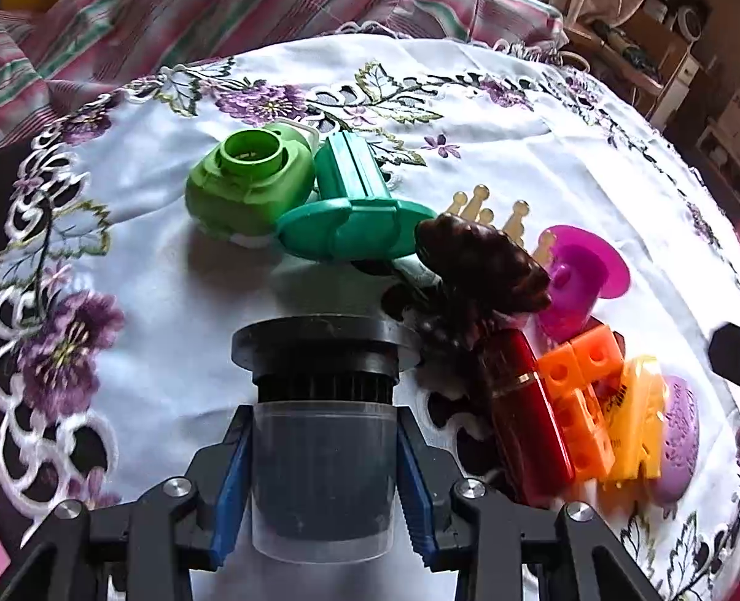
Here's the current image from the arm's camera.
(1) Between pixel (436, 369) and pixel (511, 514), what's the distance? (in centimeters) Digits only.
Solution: 9.0
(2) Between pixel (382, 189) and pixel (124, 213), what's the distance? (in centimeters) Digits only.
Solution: 13.3
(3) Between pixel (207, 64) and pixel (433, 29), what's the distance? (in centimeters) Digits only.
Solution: 26.3
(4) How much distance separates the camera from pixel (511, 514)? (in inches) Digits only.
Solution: 2.7
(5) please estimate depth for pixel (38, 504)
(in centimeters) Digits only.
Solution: 8.6
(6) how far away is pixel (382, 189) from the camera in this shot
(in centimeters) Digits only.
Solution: 16.2
